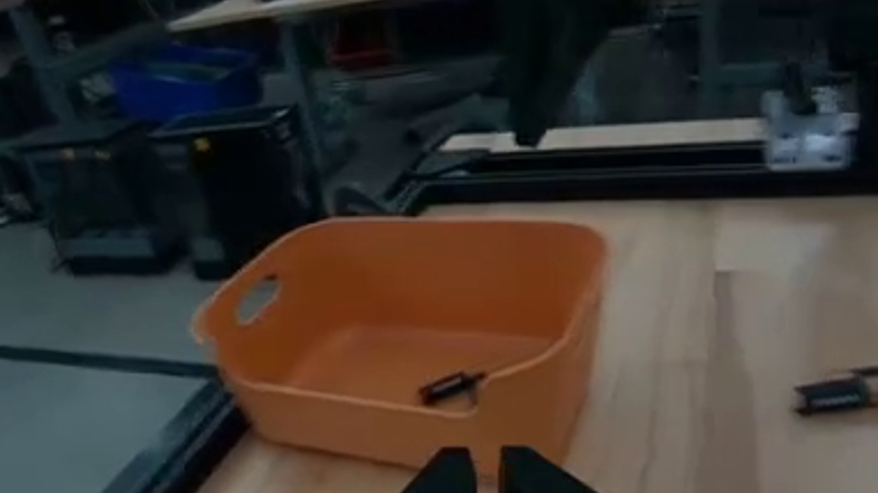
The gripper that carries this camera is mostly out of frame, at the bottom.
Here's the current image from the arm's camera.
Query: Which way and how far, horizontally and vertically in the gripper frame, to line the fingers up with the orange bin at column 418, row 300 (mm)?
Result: 7 mm to the left / 77 mm down
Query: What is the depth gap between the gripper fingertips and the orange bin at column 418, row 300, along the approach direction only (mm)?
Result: roughly 359 mm
